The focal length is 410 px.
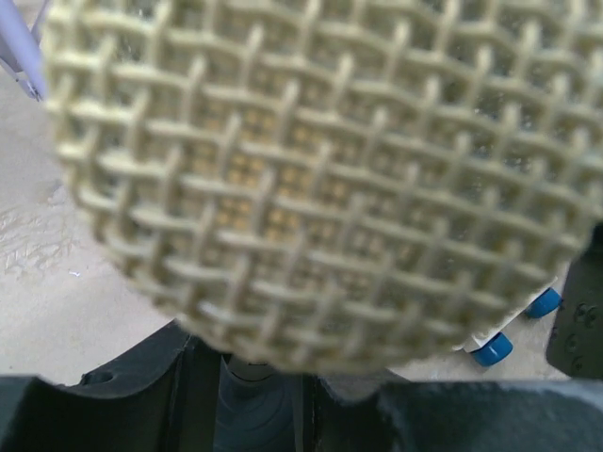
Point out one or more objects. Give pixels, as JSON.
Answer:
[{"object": "cream-yellow toy microphone", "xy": [343, 169]}]

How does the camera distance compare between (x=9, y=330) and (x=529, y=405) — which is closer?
(x=529, y=405)

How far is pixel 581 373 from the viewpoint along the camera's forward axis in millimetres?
125

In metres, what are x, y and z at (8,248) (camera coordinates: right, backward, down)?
(-0.219, -0.287, 0.016)

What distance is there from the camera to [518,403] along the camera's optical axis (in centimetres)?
3.4

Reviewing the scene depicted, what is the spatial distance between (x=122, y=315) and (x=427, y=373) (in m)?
0.224

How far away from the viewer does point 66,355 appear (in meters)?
0.261

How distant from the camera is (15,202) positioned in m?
0.304

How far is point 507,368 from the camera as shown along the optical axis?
31.2 cm

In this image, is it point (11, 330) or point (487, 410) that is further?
point (11, 330)

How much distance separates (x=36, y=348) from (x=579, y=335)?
0.982 ft

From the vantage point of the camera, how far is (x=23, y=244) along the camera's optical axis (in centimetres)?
29.0

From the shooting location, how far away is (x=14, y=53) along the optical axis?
20.1 centimetres

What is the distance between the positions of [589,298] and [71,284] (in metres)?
0.300

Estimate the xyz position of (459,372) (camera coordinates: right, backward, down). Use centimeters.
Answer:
(11.6, -30.4, 10.8)

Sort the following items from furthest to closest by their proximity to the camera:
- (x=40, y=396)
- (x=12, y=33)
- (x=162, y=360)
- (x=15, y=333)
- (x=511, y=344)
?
(x=511, y=344), (x=15, y=333), (x=12, y=33), (x=162, y=360), (x=40, y=396)

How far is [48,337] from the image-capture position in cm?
26.4

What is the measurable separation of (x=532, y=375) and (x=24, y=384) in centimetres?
35.7
